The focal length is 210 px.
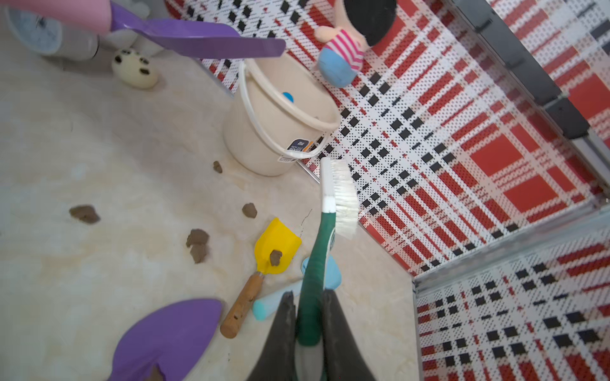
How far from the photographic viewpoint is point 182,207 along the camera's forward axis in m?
0.331

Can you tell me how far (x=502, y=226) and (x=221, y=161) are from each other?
681 mm

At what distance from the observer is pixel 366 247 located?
1.892ft

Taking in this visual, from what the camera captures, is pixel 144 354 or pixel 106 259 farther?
pixel 106 259

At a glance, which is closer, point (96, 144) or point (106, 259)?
point (106, 259)

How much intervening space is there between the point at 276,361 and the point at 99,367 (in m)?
0.257

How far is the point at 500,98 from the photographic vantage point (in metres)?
0.428

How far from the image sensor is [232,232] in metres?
0.361

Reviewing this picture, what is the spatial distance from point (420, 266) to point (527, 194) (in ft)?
1.026

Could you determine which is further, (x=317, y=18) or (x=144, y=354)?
(x=317, y=18)

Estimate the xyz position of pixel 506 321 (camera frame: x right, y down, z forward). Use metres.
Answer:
(0.421, 0.265, 0.450)

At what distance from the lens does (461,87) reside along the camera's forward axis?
444 millimetres

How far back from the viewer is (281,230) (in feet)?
1.327

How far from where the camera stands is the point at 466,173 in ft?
1.679

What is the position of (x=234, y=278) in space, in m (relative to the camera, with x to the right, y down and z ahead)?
(-0.109, 0.128, 0.320)

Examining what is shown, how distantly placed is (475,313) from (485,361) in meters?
0.099

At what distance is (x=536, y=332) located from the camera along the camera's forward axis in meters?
0.402
